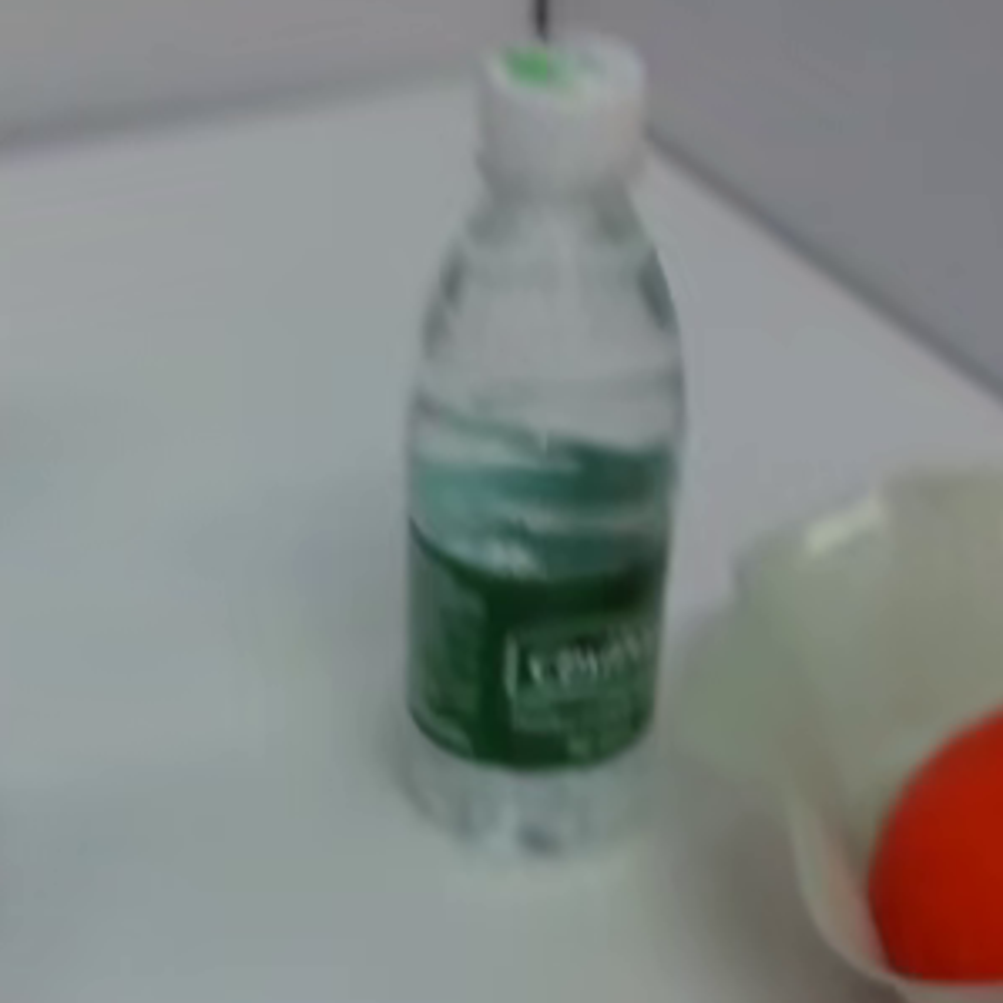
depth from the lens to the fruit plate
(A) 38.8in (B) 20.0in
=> (B) 20.0in
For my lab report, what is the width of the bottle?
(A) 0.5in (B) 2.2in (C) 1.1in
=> (B) 2.2in
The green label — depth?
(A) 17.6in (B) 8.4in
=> (A) 17.6in
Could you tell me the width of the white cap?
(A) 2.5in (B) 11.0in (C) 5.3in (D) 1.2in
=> (D) 1.2in
